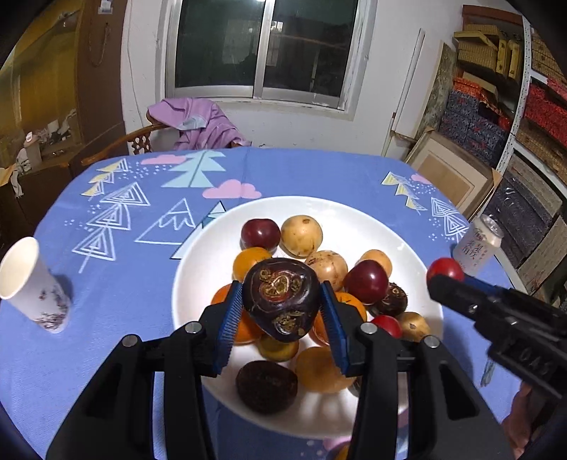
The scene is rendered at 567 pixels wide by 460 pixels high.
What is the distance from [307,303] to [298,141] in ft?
4.188

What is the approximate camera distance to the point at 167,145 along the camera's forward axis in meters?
1.050

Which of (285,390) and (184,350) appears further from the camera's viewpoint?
(285,390)

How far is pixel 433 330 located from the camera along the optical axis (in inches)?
6.11

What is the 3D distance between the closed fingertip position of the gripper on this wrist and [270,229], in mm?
94

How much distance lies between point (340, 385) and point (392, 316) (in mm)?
94

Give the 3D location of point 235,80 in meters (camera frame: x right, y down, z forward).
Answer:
(-0.264, -0.906, 1.045)

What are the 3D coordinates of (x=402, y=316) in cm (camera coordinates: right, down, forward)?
(10.9, 7.5, 16.3)

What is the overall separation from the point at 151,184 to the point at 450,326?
0.486m

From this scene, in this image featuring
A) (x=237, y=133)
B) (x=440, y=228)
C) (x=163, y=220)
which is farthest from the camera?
(x=237, y=133)

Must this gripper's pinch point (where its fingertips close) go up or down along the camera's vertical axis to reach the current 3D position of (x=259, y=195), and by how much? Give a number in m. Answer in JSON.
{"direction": "up", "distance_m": 0.091}

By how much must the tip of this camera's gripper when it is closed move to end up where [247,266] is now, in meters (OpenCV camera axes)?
(-0.027, -0.007, 0.047)

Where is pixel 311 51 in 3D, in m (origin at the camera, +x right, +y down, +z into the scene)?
(0.187, -1.079, 0.951)

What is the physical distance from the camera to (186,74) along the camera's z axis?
0.957 meters

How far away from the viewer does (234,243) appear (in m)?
0.225

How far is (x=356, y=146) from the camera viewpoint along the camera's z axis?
1287mm

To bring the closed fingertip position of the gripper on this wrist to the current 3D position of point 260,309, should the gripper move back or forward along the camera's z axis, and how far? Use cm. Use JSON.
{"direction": "back", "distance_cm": 2.8}

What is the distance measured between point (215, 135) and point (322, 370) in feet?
2.882

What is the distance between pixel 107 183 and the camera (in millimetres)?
303

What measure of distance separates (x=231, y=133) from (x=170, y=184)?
53.4cm

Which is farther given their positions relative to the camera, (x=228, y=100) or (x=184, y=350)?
(x=228, y=100)

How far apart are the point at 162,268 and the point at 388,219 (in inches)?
13.10

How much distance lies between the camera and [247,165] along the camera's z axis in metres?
0.378

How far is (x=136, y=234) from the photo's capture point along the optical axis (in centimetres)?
23.6

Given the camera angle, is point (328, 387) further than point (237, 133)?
No

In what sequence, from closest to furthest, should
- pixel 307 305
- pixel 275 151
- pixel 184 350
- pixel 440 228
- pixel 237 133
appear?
pixel 184 350 → pixel 307 305 → pixel 440 228 → pixel 275 151 → pixel 237 133

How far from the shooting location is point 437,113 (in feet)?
3.496
